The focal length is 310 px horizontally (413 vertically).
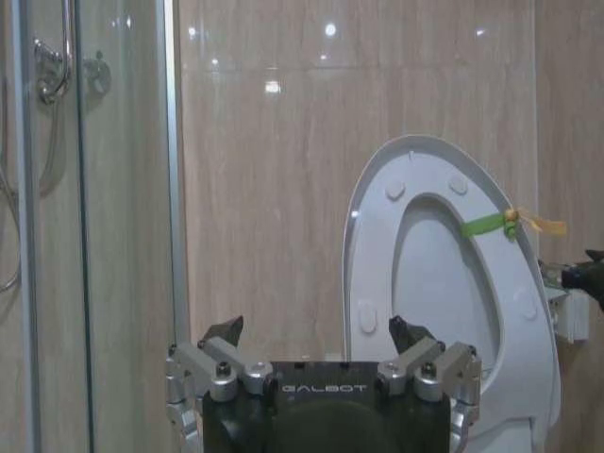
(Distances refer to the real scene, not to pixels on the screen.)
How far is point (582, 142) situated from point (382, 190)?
61.3 cm

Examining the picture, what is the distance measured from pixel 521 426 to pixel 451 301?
203 mm

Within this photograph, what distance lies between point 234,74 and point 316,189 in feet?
1.210

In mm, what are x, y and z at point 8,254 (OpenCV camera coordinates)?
(-842, 48, 868)

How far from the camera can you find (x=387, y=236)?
59.9 centimetres

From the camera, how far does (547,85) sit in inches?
35.61

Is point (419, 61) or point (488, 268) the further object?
point (419, 61)

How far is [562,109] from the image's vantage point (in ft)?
2.826

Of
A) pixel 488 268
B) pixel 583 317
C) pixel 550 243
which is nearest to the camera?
pixel 488 268

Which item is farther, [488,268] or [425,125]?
[425,125]

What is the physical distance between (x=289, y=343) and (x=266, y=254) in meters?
0.209

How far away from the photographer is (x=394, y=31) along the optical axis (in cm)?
93.7

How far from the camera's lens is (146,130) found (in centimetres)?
83.6

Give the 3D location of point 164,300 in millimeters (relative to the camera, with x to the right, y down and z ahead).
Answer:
(-404, 148, 875)

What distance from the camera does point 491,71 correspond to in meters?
0.943

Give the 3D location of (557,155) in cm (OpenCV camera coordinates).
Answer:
(72.2, -16.4, 87.4)

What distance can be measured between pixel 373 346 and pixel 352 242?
0.496 ft

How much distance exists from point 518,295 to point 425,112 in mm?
510

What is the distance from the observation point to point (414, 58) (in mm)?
943

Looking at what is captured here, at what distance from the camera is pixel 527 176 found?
3.072ft

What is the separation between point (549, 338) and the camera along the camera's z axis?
0.549 meters

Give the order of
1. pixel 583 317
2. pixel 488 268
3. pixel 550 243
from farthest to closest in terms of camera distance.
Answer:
pixel 550 243, pixel 583 317, pixel 488 268
